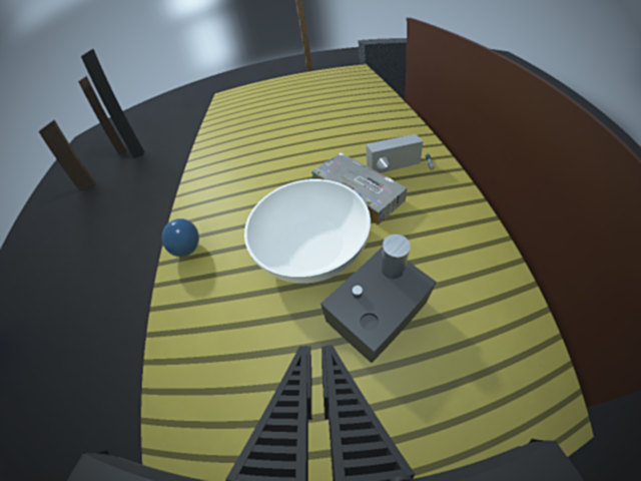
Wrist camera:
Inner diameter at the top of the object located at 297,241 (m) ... 0.173
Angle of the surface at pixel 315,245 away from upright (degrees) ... 90
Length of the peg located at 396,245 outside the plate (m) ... 0.046
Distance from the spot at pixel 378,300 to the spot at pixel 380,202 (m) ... 0.182
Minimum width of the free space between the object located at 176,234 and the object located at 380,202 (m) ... 0.230
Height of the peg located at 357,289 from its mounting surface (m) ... 0.012
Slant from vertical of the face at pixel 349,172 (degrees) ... 90
